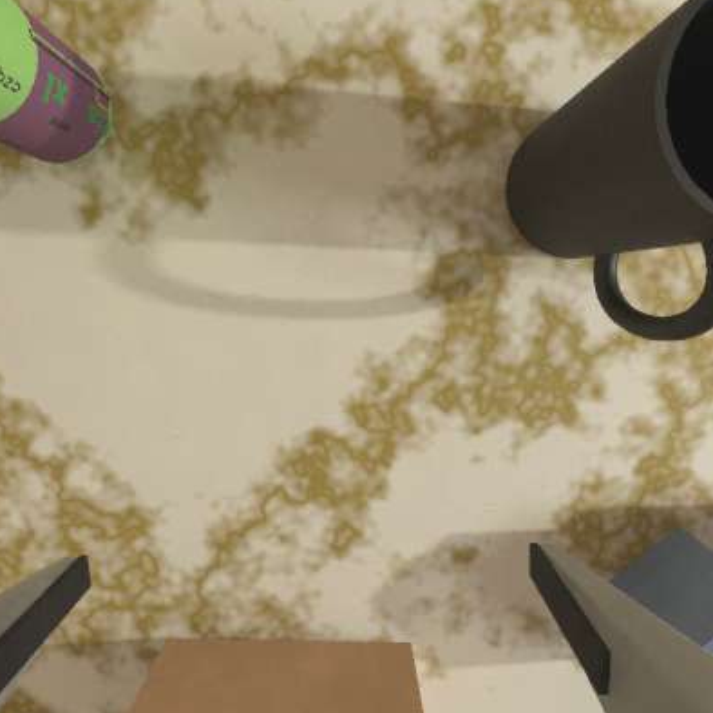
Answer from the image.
**Work out how far the surface at x=341, y=373 is from the camera's viewpoint.**
Approx. 24.5 centimeters

**Give me the depth of the surface at x=695, y=578.**
Approx. 23.3 centimeters

**Estimate the distance between the camera and the surface at x=237, y=335.**
Approx. 24.0 centimeters

**please estimate depth for the surface at x=330, y=462**
Approx. 25.2 centimeters

